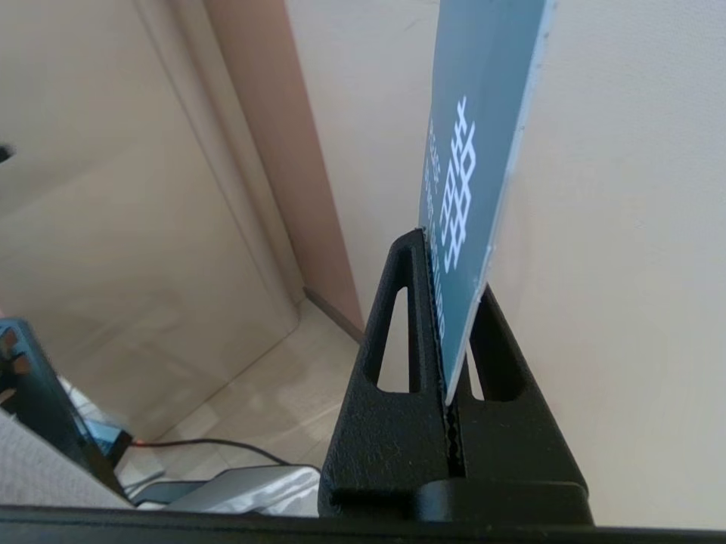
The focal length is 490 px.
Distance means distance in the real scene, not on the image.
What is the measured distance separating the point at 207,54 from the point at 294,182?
0.24 m

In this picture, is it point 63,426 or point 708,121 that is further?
point 63,426

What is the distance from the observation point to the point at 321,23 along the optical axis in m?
0.43

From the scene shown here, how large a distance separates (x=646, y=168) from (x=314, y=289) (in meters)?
0.90

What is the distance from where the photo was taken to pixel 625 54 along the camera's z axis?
0.855 feet

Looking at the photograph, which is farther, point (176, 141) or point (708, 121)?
point (176, 141)

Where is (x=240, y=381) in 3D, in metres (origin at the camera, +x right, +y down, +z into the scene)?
(-0.271, 0.243, 1.089)

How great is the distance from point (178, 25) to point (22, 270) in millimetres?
412

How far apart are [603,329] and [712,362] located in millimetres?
86

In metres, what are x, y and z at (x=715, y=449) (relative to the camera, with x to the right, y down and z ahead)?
(0.304, 0.153, 0.404)

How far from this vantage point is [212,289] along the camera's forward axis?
0.95m

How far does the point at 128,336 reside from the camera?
85.8cm

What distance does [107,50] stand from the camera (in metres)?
0.65

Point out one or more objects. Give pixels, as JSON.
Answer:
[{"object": "sign", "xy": [477, 165]}]

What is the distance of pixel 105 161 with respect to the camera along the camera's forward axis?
707 mm

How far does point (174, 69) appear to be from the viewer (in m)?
0.72

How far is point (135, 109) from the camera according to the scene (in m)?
0.70

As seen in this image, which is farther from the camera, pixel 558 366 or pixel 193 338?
pixel 193 338
